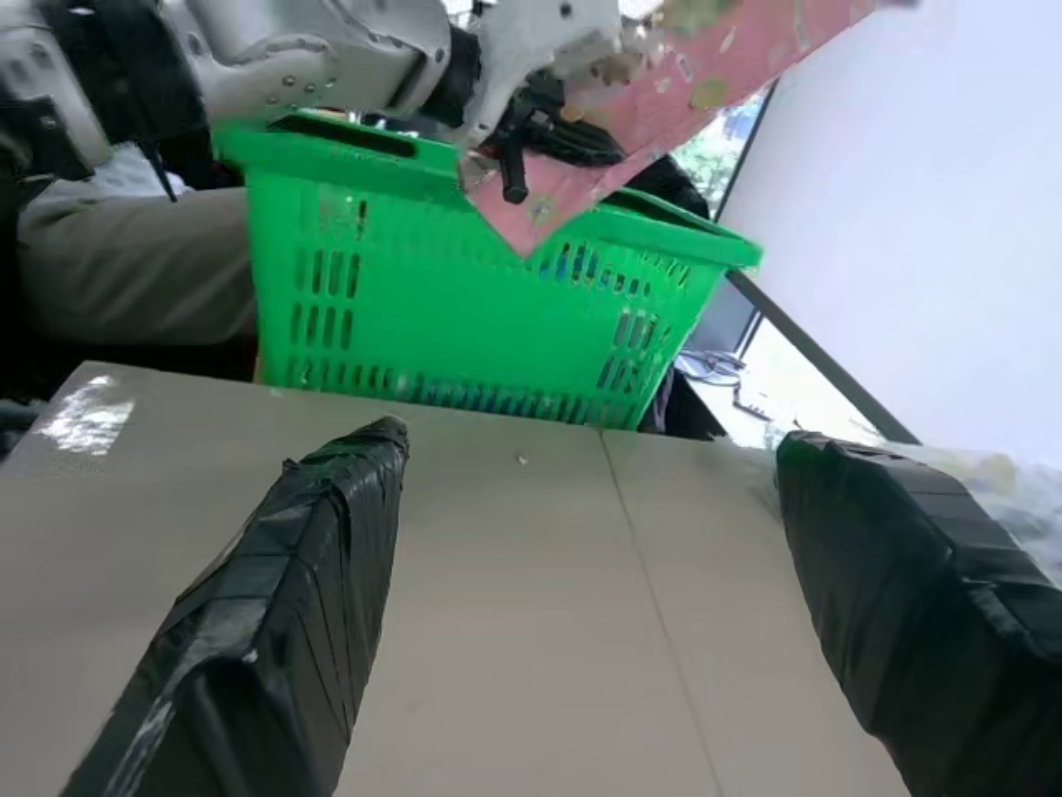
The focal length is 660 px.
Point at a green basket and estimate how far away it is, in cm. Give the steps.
Pixel: (392, 298)
Opposite edges: (251, 243), (692, 326)
Apparent size = sqrt((692 - 251)**2 + (326 - 243)**2) = 449 px
Real size ~ 32.5 cm
Depth = focal length * real size / apparent size = 660 * 32.5 / 449 = 47.8 cm
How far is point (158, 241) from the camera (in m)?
0.832
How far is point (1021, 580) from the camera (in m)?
0.061
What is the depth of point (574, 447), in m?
0.506
